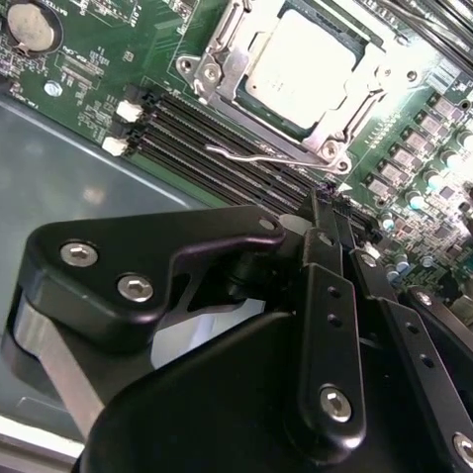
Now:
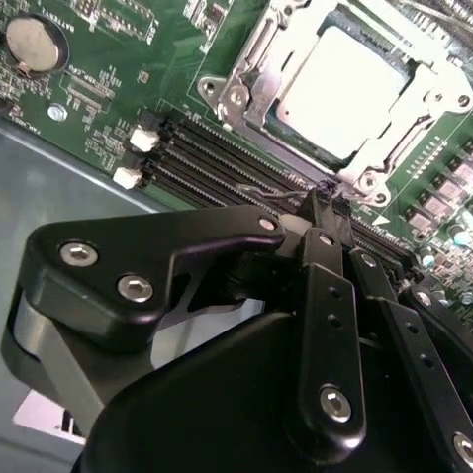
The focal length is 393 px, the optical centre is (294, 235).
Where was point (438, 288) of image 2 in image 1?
[401, 252]
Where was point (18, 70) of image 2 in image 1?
[18, 50]
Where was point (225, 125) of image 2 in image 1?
[201, 99]
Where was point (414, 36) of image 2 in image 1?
[364, 17]
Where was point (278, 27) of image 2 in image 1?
[244, 10]
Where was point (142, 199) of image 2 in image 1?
[130, 168]
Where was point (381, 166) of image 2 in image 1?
[341, 136]
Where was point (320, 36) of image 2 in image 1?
[280, 18]
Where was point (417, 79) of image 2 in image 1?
[367, 56]
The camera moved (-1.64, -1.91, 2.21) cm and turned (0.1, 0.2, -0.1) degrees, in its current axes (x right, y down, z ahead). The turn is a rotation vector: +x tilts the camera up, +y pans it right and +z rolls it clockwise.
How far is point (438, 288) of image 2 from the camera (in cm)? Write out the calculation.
Same point in image 1: (401, 252)
Lens distortion: small
Without the rotation = (401, 252) rotated by (-0.1, -0.2, 0.1) degrees = (400, 253)
Shift in x = 400 - 438 = -38 px
Pixels from centre = 400 - 294 = 106 px
Depth = (focal length * move right - pixels from centre * move ahead) / shift = (393 * (-1.64) - 106 * 2.21) / (-38) = (-644.52 - 234.26) / (-38) = -878.78 / (-38) = 23.1 cm
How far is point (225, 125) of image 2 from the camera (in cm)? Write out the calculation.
Same point in image 1: (201, 99)
Lens distortion: small
Without the rotation = (201, 99) rotated by (-0.1, -0.2, 0.1) degrees = (200, 99)
Shift in y = 99 - 125 = -26 px
Pixels from centre = 99 - 235 = -136 px
Depth = (focal length * move down - pixels from centre * move ahead) / shift = (393 * (-1.91) - (-136) * 2.21) / (-26) = (-750.63 - (-300.56)) / (-26) = -450.07 / (-26) = 17.3 cm
